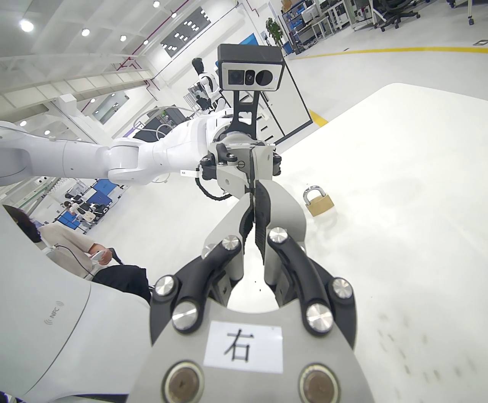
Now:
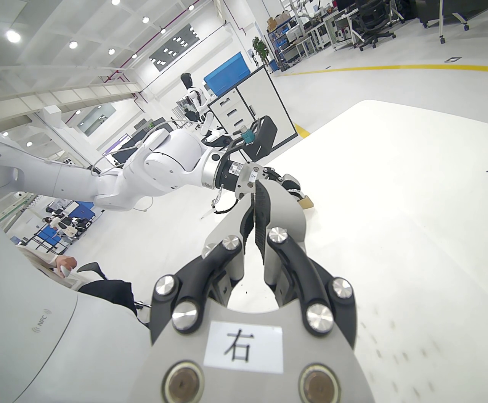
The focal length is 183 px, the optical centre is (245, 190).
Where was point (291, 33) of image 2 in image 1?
[306, 13]
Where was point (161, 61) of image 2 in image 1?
[172, 47]
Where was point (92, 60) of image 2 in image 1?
[104, 47]
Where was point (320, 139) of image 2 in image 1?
[339, 128]
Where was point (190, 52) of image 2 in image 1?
[201, 36]
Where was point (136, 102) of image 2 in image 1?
[148, 89]
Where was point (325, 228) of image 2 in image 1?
[343, 226]
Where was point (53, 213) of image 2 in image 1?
[72, 199]
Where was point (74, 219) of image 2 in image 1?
[92, 204]
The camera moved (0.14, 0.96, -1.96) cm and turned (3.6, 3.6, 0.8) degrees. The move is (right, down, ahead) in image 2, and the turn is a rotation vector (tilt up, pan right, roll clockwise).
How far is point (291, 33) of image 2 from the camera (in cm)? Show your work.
In image 1: (306, 13)
Lens distortion: too large to triangulate
Depth ≈ 498.3 cm
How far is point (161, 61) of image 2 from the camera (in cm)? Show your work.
In image 1: (172, 47)
Lens distortion: too large to triangulate
Depth ≈ 554.8 cm
